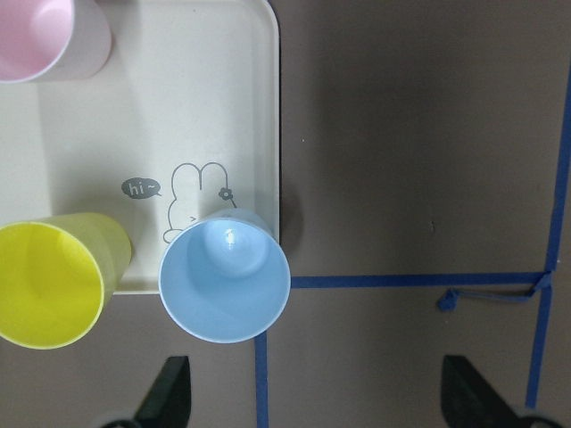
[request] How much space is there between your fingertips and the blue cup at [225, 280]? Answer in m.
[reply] About 0.163 meters.
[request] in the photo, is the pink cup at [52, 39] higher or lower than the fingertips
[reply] Higher.
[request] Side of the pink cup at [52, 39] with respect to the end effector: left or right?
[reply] Left.
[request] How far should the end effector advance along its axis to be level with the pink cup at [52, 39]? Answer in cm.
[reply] About 13.8 centimeters.
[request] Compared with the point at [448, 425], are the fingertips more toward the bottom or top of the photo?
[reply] Top.
